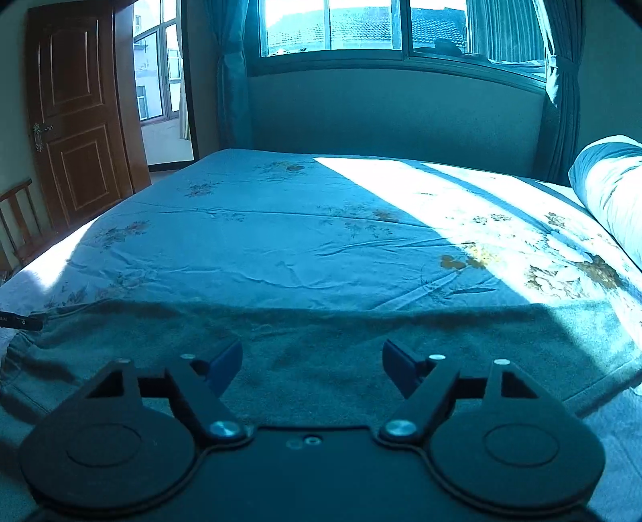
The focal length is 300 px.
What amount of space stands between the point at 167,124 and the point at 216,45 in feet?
8.25

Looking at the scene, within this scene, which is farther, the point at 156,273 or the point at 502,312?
the point at 156,273

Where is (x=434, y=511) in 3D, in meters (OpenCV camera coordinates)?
(0.019, 0.039, 0.034)

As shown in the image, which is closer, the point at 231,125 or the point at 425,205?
the point at 425,205

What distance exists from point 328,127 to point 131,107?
5.524 feet

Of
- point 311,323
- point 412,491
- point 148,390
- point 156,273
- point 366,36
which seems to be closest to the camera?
point 412,491

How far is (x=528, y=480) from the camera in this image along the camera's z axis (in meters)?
0.03

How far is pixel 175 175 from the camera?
921 millimetres

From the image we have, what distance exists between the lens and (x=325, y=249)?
18.01 inches

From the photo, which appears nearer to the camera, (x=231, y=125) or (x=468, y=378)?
(x=468, y=378)

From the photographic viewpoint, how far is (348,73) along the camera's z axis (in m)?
1.23

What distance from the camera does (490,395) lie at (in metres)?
0.07

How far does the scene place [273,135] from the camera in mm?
1474

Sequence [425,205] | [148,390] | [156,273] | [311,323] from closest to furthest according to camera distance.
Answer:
[148,390]
[311,323]
[156,273]
[425,205]

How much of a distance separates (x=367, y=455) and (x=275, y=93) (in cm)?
165.6

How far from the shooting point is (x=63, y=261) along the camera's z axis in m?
0.48

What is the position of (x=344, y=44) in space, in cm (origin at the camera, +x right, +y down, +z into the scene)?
(17.2, -131.6, 134.2)

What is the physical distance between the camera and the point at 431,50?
122.5 centimetres

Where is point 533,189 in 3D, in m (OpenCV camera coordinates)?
(0.699, -0.268, 0.739)

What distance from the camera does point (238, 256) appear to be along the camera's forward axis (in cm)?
45.7

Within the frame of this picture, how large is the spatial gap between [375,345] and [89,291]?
0.46 m

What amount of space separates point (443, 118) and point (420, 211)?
3.240 ft

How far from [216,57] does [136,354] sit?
5.332 feet
